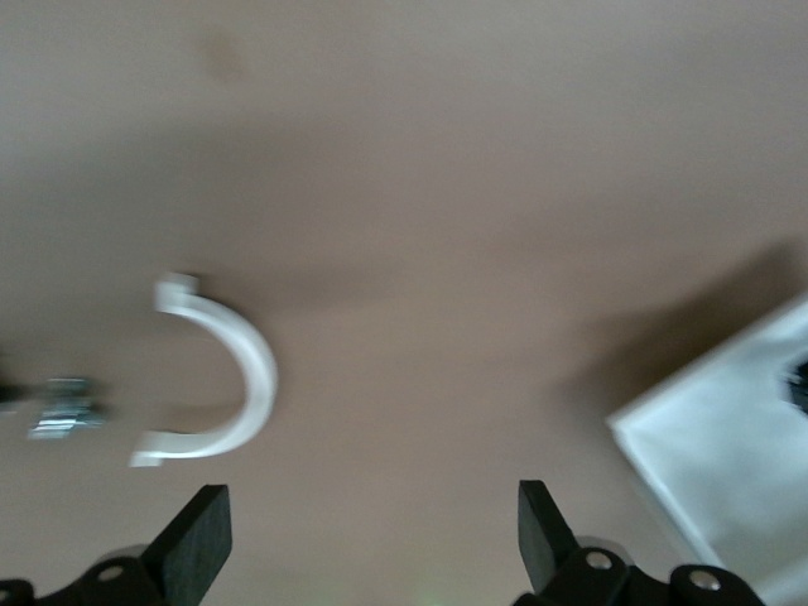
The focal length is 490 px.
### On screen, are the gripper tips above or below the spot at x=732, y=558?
above

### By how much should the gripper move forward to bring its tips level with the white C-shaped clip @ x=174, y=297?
approximately 22.6 cm

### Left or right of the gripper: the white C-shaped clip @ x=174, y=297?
left

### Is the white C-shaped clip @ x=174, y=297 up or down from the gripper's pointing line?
up

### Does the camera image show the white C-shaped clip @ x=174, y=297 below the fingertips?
no

